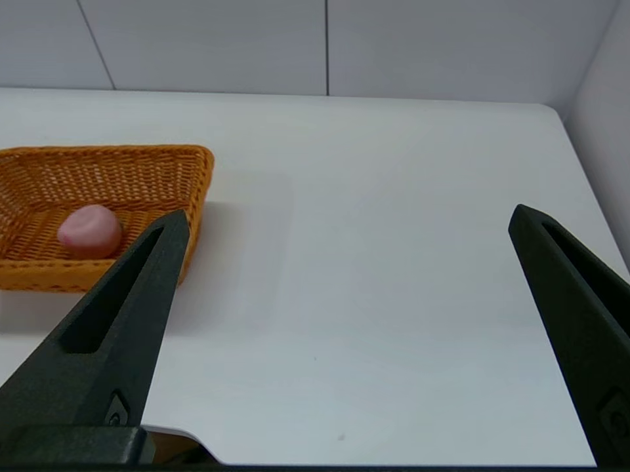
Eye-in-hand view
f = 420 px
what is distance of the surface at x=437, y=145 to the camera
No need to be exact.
62 cm

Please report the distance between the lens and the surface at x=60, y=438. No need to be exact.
6 cm

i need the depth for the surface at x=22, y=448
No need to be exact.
6 cm

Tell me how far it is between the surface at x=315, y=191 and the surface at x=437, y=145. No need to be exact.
20 cm

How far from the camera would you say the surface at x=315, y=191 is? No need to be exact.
56 cm

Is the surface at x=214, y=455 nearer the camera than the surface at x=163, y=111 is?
yes

